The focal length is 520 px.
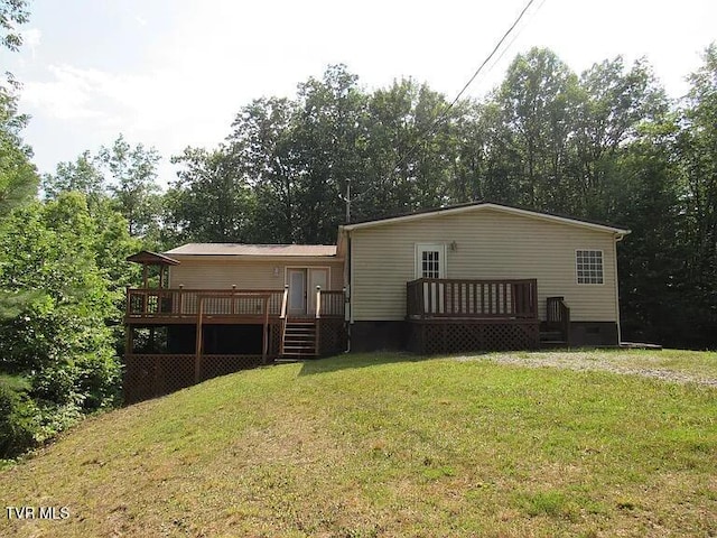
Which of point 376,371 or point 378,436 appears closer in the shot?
point 378,436

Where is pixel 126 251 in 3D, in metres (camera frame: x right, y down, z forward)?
(-11.20, -0.84, 24.81)

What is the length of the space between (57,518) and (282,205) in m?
31.6

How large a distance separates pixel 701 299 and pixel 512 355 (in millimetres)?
16465

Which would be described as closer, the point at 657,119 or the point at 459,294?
the point at 459,294

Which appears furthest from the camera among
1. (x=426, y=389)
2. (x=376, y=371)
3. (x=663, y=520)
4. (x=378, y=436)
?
(x=376, y=371)

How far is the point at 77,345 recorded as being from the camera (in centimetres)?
1327

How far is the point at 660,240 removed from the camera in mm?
23656

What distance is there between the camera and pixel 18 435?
10336mm

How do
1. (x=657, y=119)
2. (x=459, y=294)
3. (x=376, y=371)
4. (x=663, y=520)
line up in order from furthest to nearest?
(x=657, y=119)
(x=459, y=294)
(x=376, y=371)
(x=663, y=520)

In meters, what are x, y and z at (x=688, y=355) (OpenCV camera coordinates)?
(6.83, 1.80, 10.66)

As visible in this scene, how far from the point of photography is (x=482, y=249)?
1453 cm

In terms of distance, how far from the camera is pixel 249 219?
36.2 metres

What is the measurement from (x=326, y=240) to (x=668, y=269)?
20.2 metres

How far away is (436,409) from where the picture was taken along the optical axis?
20.6 feet

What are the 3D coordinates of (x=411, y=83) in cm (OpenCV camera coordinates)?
(370, -1289, 3581)

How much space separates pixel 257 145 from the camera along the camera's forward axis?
36.6 meters

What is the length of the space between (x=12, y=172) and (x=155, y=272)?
21.5m

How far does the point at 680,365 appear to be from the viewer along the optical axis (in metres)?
8.81

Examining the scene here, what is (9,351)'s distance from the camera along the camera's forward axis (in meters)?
11.7

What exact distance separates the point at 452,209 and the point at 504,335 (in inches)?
150

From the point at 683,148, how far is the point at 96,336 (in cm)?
2626

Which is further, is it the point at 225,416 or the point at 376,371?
the point at 376,371
